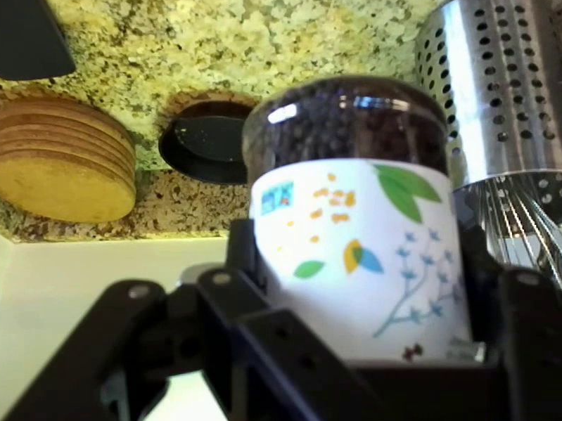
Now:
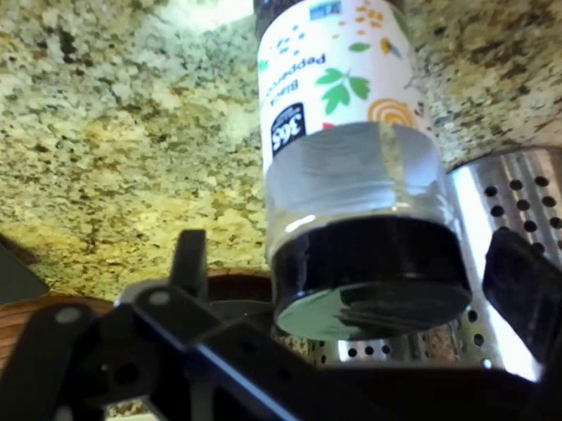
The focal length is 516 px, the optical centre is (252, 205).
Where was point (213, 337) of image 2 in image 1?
on the gripper
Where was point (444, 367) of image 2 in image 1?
on the gripper
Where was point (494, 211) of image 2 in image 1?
[478, 29]
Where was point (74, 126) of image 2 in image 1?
out of view
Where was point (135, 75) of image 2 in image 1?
out of view
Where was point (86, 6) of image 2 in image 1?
out of view
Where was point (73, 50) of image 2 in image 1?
out of view
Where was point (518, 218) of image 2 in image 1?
[497, 34]
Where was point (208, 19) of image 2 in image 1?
out of view
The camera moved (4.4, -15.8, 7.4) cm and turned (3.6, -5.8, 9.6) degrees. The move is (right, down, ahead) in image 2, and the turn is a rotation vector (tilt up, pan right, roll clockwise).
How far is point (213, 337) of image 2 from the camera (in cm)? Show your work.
Match in image 1: it moves with the camera, so can't triangulate
Depth: about 9.4 cm
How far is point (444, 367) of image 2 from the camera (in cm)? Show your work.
Match in image 1: it moves with the camera, so can't triangulate
Depth: about 9.6 cm
